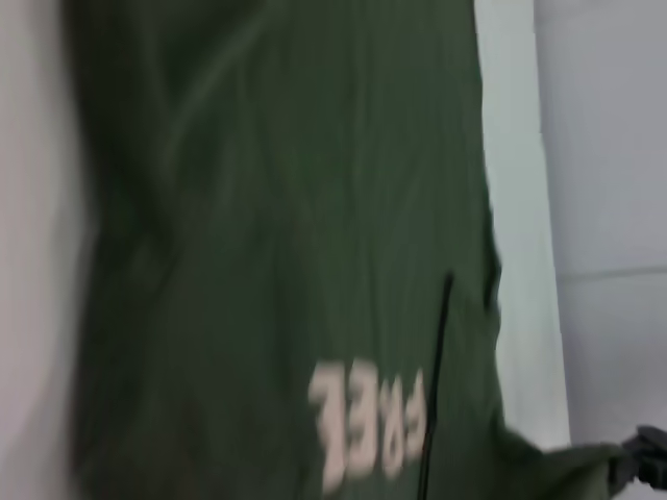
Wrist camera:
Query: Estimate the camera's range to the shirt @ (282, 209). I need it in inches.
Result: Around 11.9 in
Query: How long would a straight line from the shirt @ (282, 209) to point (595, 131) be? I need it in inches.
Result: Around 28.0 in
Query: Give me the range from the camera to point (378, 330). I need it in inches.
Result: Around 15.1 in
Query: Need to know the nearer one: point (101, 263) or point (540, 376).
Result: Point (101, 263)
